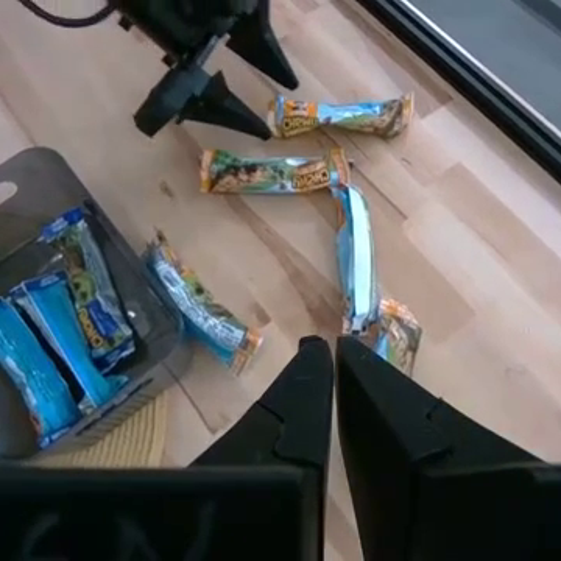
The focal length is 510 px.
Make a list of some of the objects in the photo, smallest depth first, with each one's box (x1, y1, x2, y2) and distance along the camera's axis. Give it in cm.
- blue snack bar: [146, 231, 262, 372], 37.6 cm
- blue snack bar: [41, 207, 134, 374], 37.7 cm
- blue snack bar: [11, 273, 125, 410], 39.0 cm
- blue snack bar: [332, 185, 380, 333], 39.4 cm
- green snack bar: [201, 148, 351, 195], 43.3 cm

